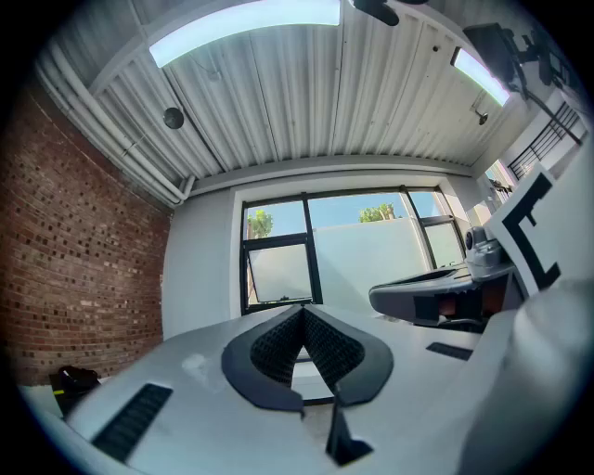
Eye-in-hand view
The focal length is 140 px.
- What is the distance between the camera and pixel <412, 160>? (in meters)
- 1.733 meters
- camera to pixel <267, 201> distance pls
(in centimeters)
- 207.9 centimeters
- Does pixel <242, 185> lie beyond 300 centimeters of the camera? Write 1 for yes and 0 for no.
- 0
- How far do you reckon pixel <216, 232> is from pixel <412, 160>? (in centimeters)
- 308.4 centimeters
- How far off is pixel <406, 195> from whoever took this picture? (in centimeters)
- 193.0 centimeters
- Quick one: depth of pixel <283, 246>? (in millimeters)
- 1794 millimeters
